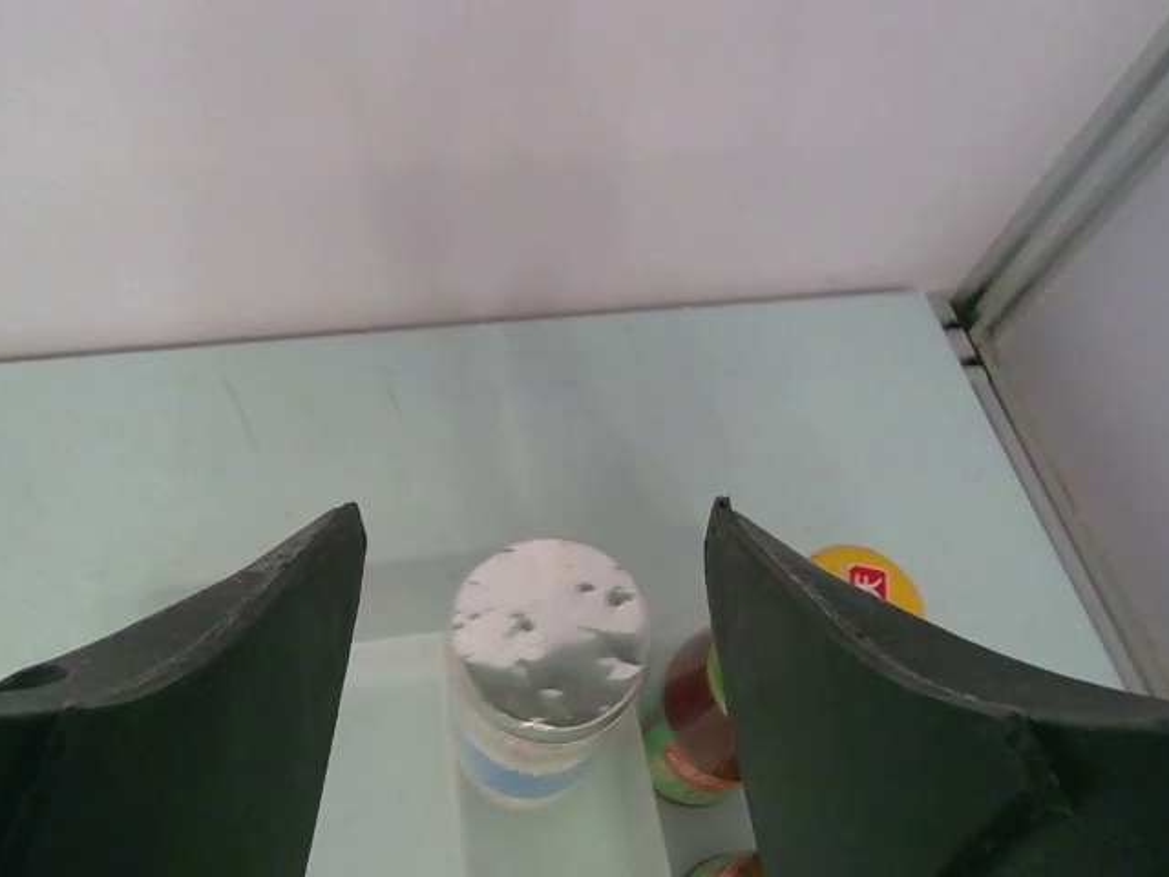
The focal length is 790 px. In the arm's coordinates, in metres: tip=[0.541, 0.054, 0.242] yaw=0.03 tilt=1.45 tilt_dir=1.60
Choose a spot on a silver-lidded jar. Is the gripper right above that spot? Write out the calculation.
Silver-lidded jar: pixel (552, 625)
Where the gripper would land: (521, 652)
Gap right in the picture ≈ 0.008 m
Gap up in the picture ≈ 0.008 m
Picture right, in the arm's axes = (cos(yaw), sin(yaw)) = (cos(0.03), sin(0.03)) = (1.000, 0.030)
Picture up, in the arm's axes = (-sin(yaw), cos(yaw)) = (-0.030, 1.000)
Move = gap right × picture right + gap up × picture up = 0.008 × (1.000, 0.030) + 0.008 × (-0.030, 1.000) = (0.008, 0.008) m
New position = tip + move = (0.541, 0.054) + (0.008, 0.008) = (0.549, 0.062) m
Distance to move = √(0.008² + 0.008²) = 0.011 m
Lined up (within 0.02 m)? 0.011 < 0.02, so yes
